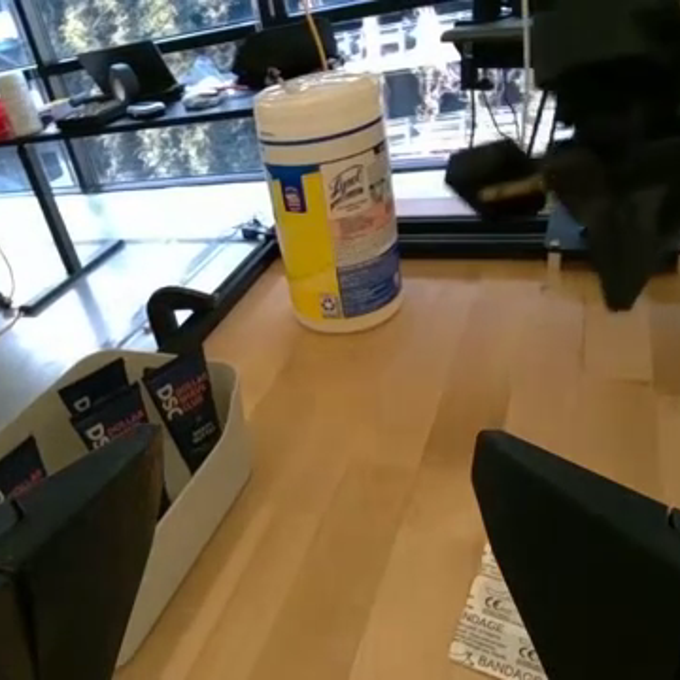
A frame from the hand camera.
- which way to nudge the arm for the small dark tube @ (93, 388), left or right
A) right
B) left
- B)
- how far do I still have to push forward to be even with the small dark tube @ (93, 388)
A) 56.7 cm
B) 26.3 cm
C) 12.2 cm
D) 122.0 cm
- B)
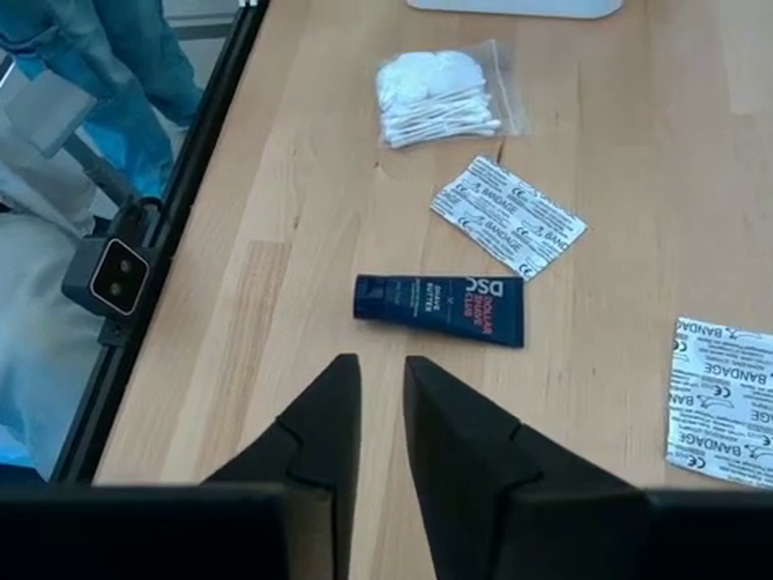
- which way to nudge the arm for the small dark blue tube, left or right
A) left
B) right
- B)
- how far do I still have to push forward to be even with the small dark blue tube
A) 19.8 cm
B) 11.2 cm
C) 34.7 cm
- A)
